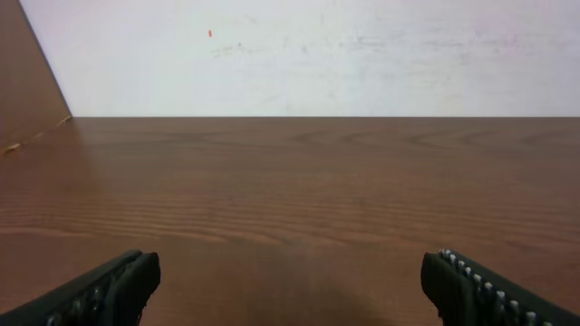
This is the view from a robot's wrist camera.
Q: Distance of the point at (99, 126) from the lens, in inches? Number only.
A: 24.1
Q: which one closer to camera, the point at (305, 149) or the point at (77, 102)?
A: point at (305, 149)
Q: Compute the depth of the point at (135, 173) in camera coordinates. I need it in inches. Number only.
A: 17.8
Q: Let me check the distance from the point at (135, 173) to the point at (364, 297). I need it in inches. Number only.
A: 14.8
